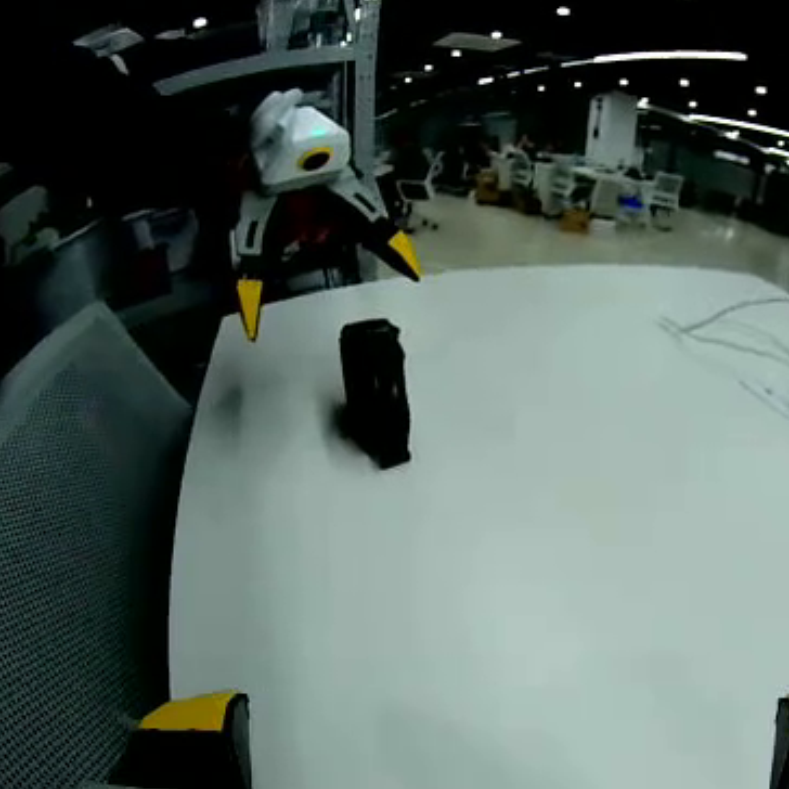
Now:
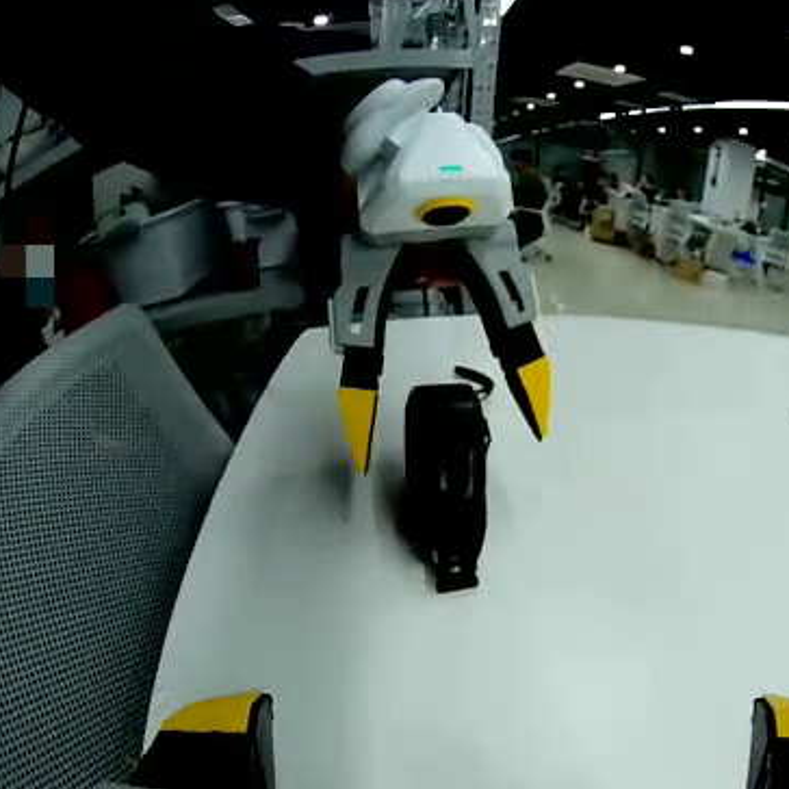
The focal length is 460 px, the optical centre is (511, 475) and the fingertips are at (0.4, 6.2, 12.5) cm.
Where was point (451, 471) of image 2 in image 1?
[381, 375]
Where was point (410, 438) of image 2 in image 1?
[347, 365]
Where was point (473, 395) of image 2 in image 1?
[388, 327]
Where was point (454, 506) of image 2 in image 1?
[385, 406]
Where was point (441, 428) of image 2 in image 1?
[367, 350]
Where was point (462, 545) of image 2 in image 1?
[394, 438]
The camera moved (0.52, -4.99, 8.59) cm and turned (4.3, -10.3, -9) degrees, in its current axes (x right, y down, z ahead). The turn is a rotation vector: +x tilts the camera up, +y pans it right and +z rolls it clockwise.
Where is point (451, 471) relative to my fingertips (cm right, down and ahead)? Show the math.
Same point in image 1: (381, 375)
Lens distortion: too large to triangulate
Depth by eye ≈ 24.8 cm
Right of the camera = (x - centre x) · depth / focal length = (451 - 511) · 24.8 / 460 = -3.2 cm
Down from the camera = (y - centre y) · depth / focal length = (471 - 475) · 24.8 / 460 = -0.2 cm
From the fingertips = (right, down, depth) - fingertips = (-3.2, -0.2, 24.8) - (0.4, 6.2, 12.5) = (-3.6, -6.4, 12.3) cm
Between the fingers? no
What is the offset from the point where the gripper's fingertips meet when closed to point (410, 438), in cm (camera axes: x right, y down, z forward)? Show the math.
Same point in image 1: (347, 365)
Lens distortion: too large to triangulate
Depth by eye ≈ 26.4 cm
Right of the camera = (x - centre x) · depth / focal length = (410 - 511) · 26.4 / 460 = -5.8 cm
Down from the camera = (y - centre y) · depth / focal length = (438 - 475) · 26.4 / 460 = -2.1 cm
From the fingertips = (right, down, depth) - fingertips = (-5.8, -2.1, 26.4) - (0.4, 6.2, 12.5) = (-6.2, -8.3, 13.9) cm
Between the fingers? no
